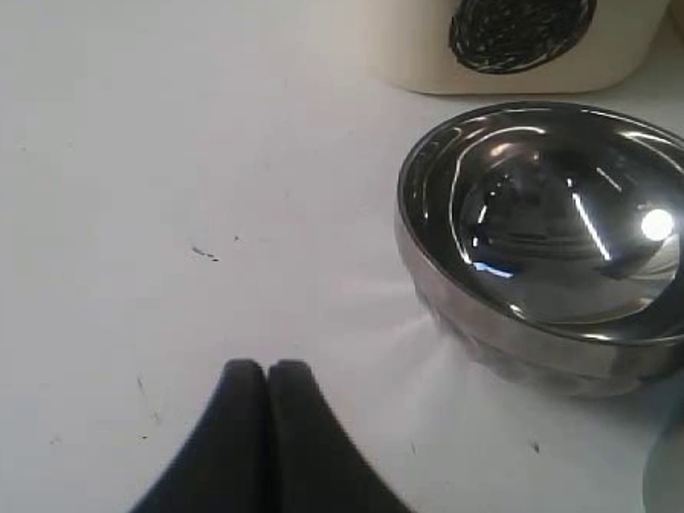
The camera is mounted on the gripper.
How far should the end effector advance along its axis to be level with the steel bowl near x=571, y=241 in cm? 14.1 centimetres
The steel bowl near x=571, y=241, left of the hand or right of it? right
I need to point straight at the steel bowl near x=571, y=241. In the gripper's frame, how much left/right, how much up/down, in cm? 10.8 centimetres right, 2.9 centimetres down
